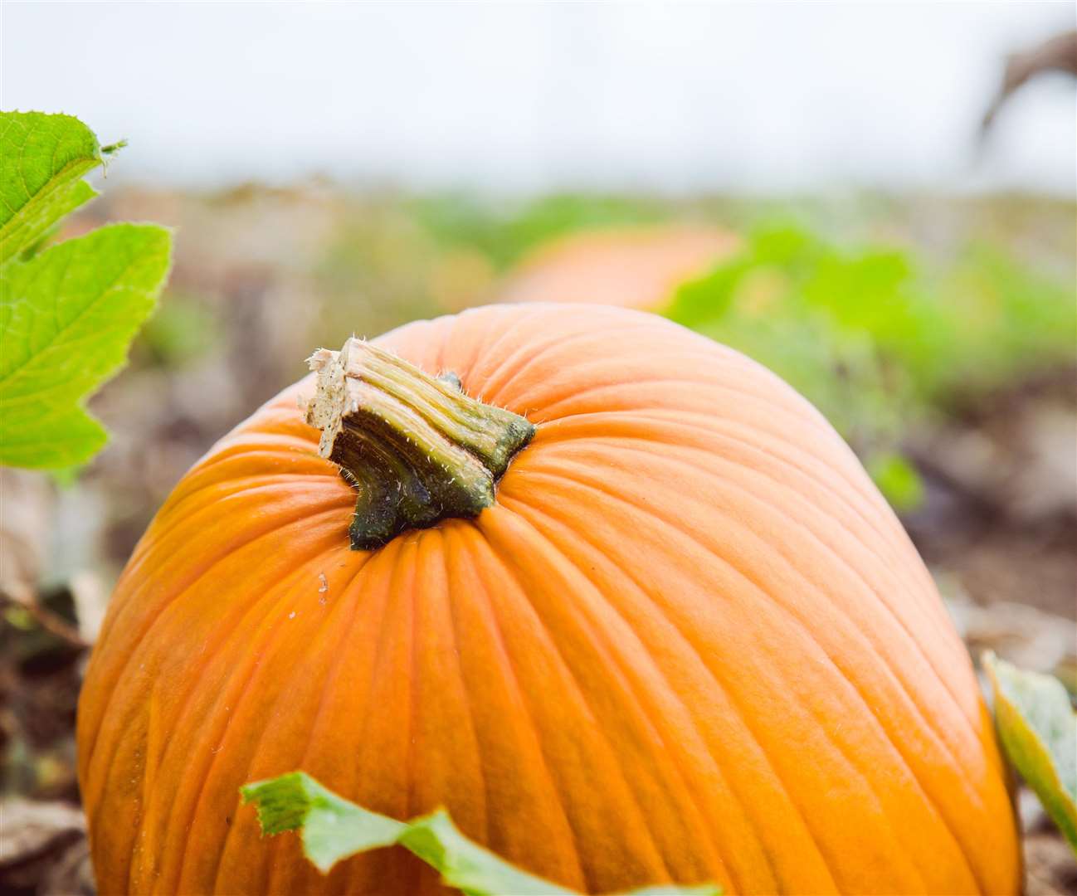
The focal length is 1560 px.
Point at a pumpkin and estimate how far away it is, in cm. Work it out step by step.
Position in the image: (619, 266)
Edges: (505, 284), (738, 245)
Span in pixels = √((738 − 505)² + (284 − 245)²) = 236 px
True span ≈ 27.0 cm
Depth = focal length × true span / span in pixels = 1560 × 27.0 / 236 = 178.5 cm
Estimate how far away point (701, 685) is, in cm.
68.8
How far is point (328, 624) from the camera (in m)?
0.696
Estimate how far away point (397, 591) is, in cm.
69.6
